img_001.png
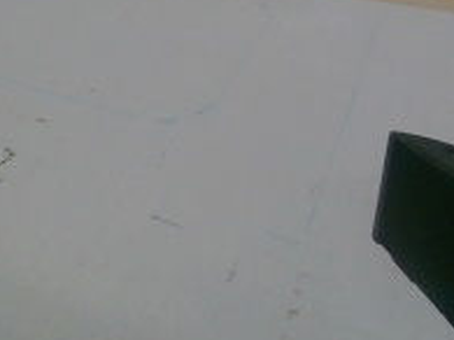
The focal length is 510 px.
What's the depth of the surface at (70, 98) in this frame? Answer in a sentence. From the look of it, the surface at (70, 98) is 30 cm from the camera.
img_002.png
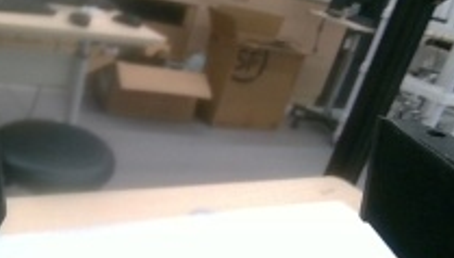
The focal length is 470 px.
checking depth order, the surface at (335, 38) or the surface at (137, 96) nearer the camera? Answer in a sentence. Weighing the surface at (335, 38) against the surface at (137, 96) for camera distance, the nearer is the surface at (137, 96).
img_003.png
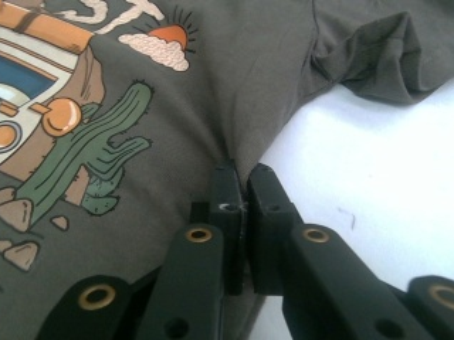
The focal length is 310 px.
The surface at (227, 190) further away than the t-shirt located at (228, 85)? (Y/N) N.
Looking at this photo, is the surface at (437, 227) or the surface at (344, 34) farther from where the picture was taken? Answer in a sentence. Of the two, the surface at (437, 227) and the surface at (344, 34), the farther is the surface at (344, 34).
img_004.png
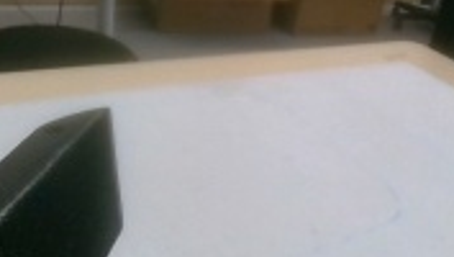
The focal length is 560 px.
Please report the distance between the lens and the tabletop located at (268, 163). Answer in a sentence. Along the camera's viewing axis, the tabletop located at (268, 163) is 36 cm out.
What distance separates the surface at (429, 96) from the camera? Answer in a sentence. In camera coordinates, the surface at (429, 96) has a depth of 50 cm.
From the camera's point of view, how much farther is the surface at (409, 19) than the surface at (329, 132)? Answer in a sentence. Compared with the surface at (329, 132), the surface at (409, 19) is farther from the lens by 258 cm.
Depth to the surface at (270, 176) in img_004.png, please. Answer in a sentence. The surface at (270, 176) in img_004.png has a depth from the camera of 35 cm.
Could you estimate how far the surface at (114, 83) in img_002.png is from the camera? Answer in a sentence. The range from the camera to the surface at (114, 83) in img_002.png is 235 cm.
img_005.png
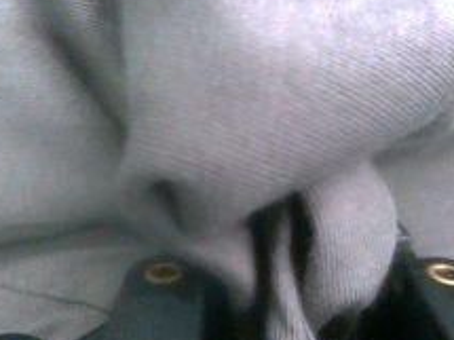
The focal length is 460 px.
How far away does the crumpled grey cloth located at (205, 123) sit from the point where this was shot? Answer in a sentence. The scene depth at the crumpled grey cloth located at (205, 123) is 7 cm.
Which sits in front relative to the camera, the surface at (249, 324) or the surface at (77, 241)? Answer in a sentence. Between the surface at (249, 324) and the surface at (77, 241), the one that comes first in depth is the surface at (249, 324).
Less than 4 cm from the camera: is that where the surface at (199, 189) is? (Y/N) N.
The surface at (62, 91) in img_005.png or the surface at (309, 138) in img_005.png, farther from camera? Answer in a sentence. Of the surface at (62, 91) in img_005.png and the surface at (309, 138) in img_005.png, the one with the larger depth is the surface at (62, 91) in img_005.png.
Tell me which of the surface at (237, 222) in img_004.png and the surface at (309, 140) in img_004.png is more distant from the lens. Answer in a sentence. As for the surface at (237, 222) in img_004.png and the surface at (309, 140) in img_004.png, the farther away is the surface at (309, 140) in img_004.png.
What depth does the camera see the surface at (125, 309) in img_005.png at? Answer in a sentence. The surface at (125, 309) in img_005.png lies at roughly 7 cm from the camera.
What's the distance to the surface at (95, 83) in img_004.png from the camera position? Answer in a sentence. The distance between the lens and the surface at (95, 83) in img_004.png is 44 cm.
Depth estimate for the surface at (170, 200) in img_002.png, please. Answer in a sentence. The distance from the camera to the surface at (170, 200) in img_002.png is 58 cm.
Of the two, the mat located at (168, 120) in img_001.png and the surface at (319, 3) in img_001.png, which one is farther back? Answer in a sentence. Looking at the mat located at (168, 120) in img_001.png and the surface at (319, 3) in img_001.png, the one further back is the surface at (319, 3) in img_001.png.
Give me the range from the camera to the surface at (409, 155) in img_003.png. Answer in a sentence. The scene depth at the surface at (409, 155) in img_003.png is 13 cm.
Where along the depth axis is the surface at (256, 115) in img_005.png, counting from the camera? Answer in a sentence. The surface at (256, 115) in img_005.png sits 7 cm from the camera.
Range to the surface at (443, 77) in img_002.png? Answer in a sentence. The camera is separated from the surface at (443, 77) in img_002.png by 286 cm.
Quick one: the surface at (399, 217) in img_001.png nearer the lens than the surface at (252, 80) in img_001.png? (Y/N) Y.
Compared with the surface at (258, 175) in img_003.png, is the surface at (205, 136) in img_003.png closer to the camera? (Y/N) N.
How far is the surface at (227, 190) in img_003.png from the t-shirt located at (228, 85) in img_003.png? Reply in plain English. Straight-line distance, the surface at (227, 190) in img_003.png to the t-shirt located at (228, 85) in img_003.png: 6 cm.
